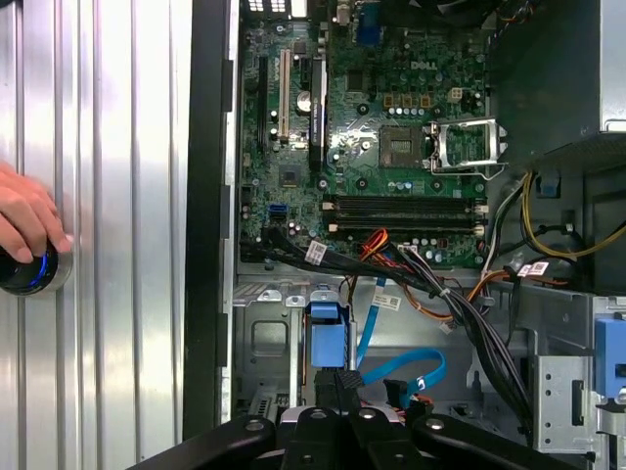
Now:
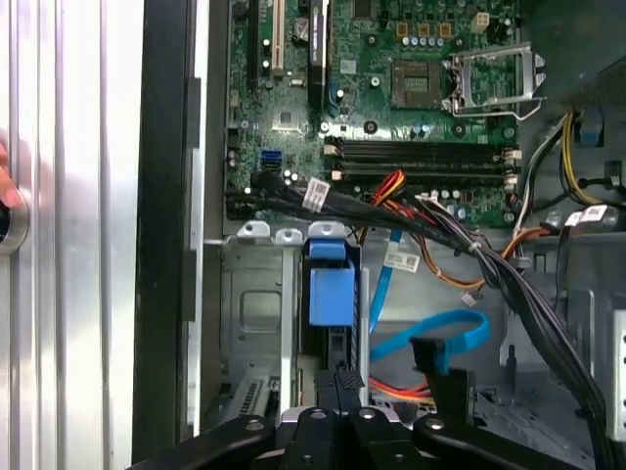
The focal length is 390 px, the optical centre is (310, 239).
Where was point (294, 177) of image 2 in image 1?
[298, 228]
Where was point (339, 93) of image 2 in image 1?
[336, 156]
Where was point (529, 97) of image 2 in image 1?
[494, 162]
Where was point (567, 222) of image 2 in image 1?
[519, 273]
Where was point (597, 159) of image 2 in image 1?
[555, 208]
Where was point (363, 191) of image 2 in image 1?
[355, 240]
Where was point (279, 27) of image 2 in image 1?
[284, 100]
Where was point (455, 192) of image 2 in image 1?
[433, 240]
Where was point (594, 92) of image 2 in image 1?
[544, 163]
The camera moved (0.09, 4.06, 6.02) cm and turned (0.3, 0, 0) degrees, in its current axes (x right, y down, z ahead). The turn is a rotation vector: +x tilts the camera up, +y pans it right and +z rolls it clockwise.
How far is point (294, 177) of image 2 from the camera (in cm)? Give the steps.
Same point in image 1: (298, 228)
Lens distortion: small
Without the rotation = (298, 228) rotated by (-0.3, 0, 0) degrees = (298, 230)
Disparity in y = 230 - 177 = 53 px
Pixels from centre = 230 - 239 = -9 px
Depth = (focal length · move down - pixels from centre · move ahead) / disparity = (390 · 4.06 - (-9) · 6.02) / 53 = (1583.4 - (-54.18)) / 53 = 1637.58 / 53 = 30.9 cm
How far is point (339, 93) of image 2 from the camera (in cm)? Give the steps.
Same point in image 1: (336, 156)
Lens distortion: small
Without the rotation = (336, 156) rotated by (-0.3, 0, 0) degrees = (336, 158)
Disparity in y = 158 - 93 = 65 px
Pixels from centre = 158 - 239 = -81 px
Depth = (focal length · move down - pixels from centre · move ahead) / disparity = (390 · 4.06 - (-81) · 6.02) / 65 = (1583.4 - (-487.62)) / 65 = 2071.02 / 65 = 31.9 cm
